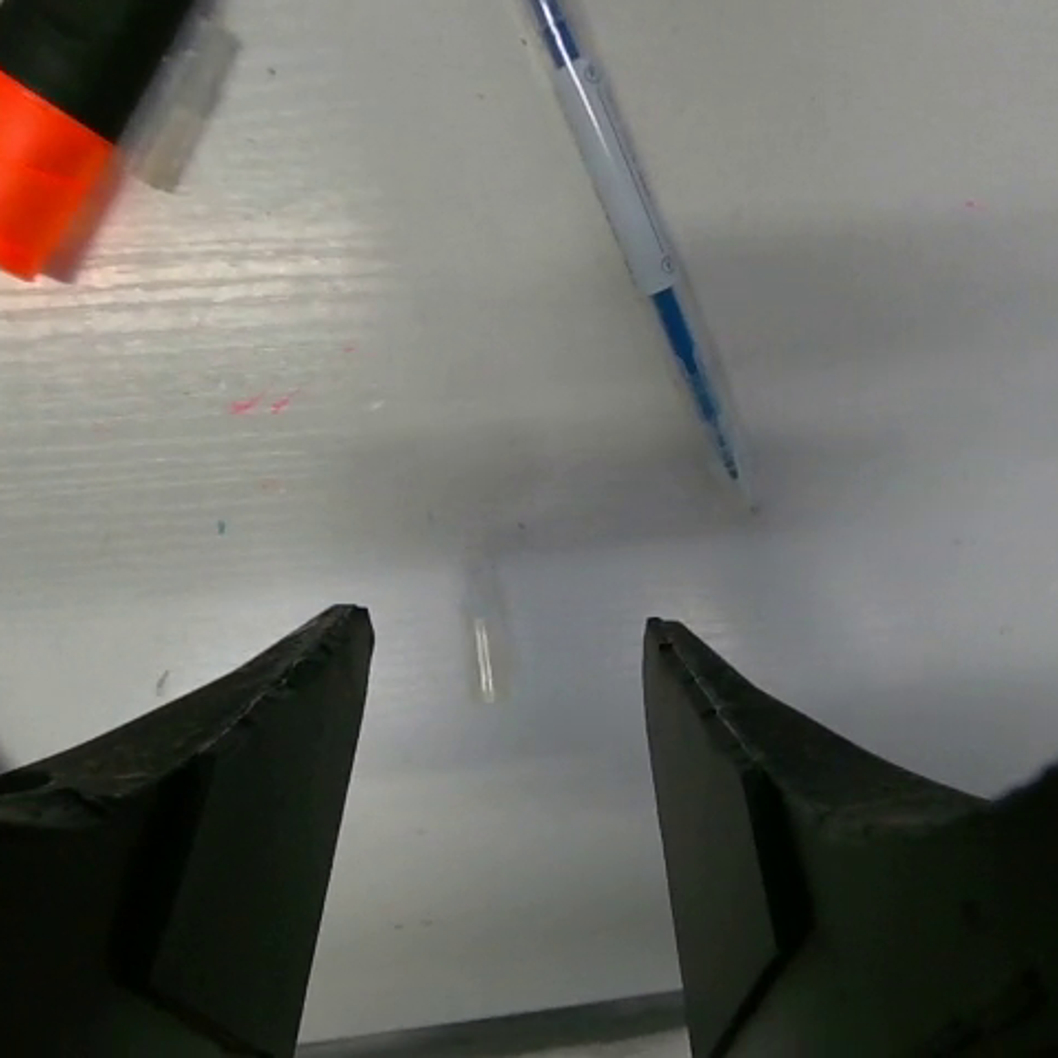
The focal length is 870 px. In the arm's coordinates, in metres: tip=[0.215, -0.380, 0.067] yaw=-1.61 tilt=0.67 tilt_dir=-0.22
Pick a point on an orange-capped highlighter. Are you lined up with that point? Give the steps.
Orange-capped highlighter: at (18, 155)
Spot straight below the gripper: (477, 555)
Offset right in the image ≈ -0.086 m
Offset up in the image ≈ 0.083 m
Image right, in the arm's axes = (cos(yaw), sin(yaw)) = (cos(-1.61), sin(-1.61)) = (-0.039, -0.999)
Image up, in the arm's axes = (-sin(yaw), cos(yaw)) = (0.999, -0.039)
Move = offset right × image right + offset up × image up = -0.086 × (-0.039, -0.999) + 0.083 × (0.999, -0.039) = (0.086, 0.083) m
Goal = tip + move = (0.215, -0.380) + (0.086, 0.083) = (0.301, -0.297) m
Length of the move = √(0.086² + 0.083²) = 0.120 m
Lined up (within 0.02 m)? 0.120 ≥ 0.02, so no
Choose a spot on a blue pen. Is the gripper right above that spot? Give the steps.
Blue pen: at (583, 87)
Spot straight below the gripper: (477, 555)
Offset right in the image ≈ 0.021 m
Offset up in the image ≈ 0.100 m
Image right, in the arm's axes = (cos(yaw), sin(yaw)) = (cos(-1.61), sin(-1.61)) = (-0.039, -0.999)
Image up, in the arm's axes = (-sin(yaw), cos(yaw)) = (0.999, -0.039)
Move = offset right × image right + offset up × image up = 0.021 × (-0.039, -0.999) + 0.100 × (0.999, -0.039) = (0.099, -0.025) m
Goal = tip + move = (0.215, -0.380) + (0.099, -0.025) = (0.314, -0.405) m
Length of the move = √(0.099² + (-0.025)²) = 0.102 m
Lined up (within 0.02 m)? 0.102 ≥ 0.02, so no
